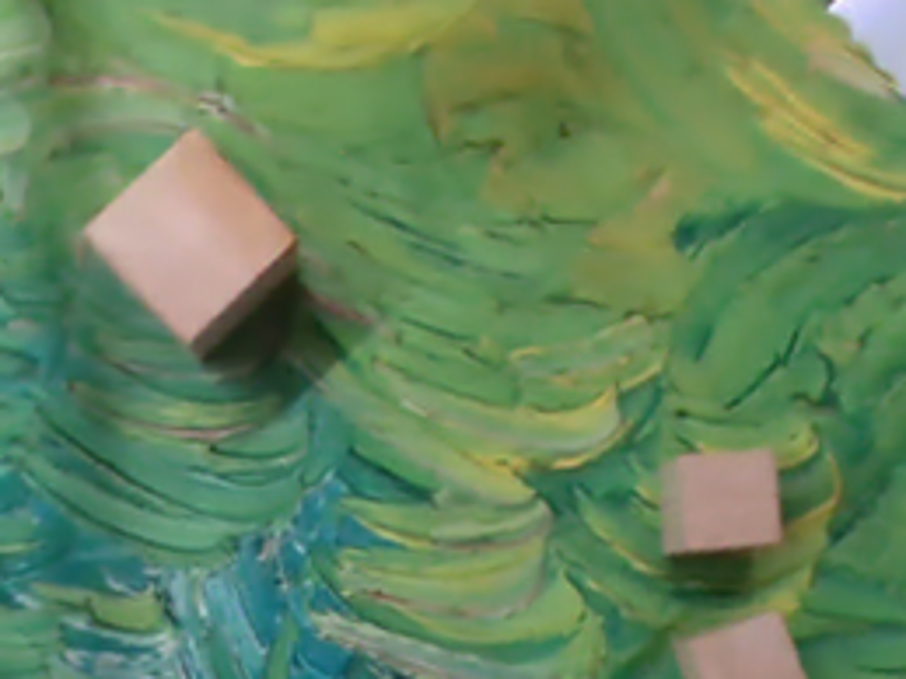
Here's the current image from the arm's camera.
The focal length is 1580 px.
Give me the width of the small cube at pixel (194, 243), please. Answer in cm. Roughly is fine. around 3 cm
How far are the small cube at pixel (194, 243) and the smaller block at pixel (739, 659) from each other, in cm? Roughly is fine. around 14 cm
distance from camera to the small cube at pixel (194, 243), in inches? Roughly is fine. around 12 in
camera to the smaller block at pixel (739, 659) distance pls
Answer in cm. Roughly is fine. around 32 cm
